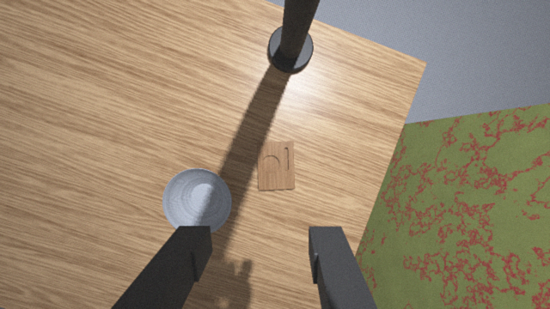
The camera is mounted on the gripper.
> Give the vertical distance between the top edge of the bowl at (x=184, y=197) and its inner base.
~4.6 cm
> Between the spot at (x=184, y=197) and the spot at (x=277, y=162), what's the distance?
~20.1 cm
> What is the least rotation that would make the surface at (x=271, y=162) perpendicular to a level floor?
~89 degrees
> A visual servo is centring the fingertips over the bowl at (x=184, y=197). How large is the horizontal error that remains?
~14.4 cm
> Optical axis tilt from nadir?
~3 degrees
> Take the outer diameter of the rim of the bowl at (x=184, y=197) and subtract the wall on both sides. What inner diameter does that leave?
~12.6 cm
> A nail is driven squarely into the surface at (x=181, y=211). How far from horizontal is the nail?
~40 degrees
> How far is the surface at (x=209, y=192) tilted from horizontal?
~0 degrees
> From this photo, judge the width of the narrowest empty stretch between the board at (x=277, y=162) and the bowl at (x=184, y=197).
~6.2 cm
